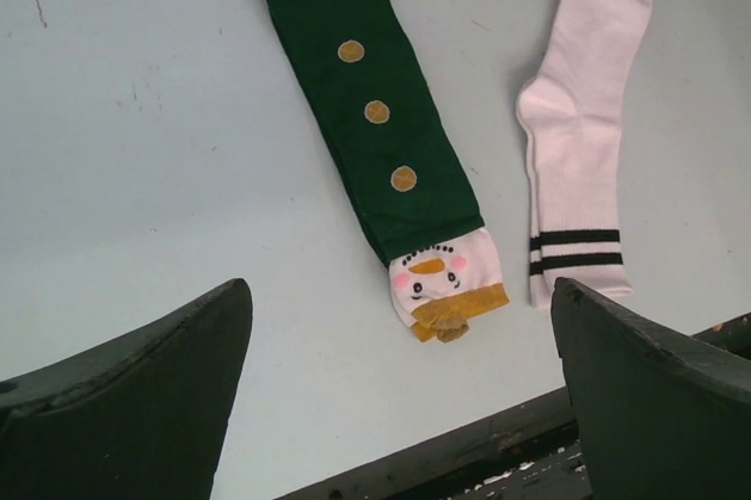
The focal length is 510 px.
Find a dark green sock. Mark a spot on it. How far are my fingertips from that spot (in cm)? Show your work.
Where the fingertips would meet: pixel (400, 290), depth ≈ 14.9 cm
Dark green sock: pixel (349, 50), depth ≈ 34.0 cm
Forward = object depth - fingertip depth = 34.0 - 14.9 = 19.1 cm
Right of the fingertips ≈ -3.6 cm
Down from the fingertips ≈ -13.6 cm
Total distance = sqrt(forward^2 + right^2 + down^2) = sqrt(19.1^2 + (-3.6)^2 + (-13.6)^2) = 23.7 cm
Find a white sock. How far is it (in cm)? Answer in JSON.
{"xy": [570, 98], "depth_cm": 38.9}
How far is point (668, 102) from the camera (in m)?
0.437
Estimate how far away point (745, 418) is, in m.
0.065
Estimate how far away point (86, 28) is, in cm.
30.0
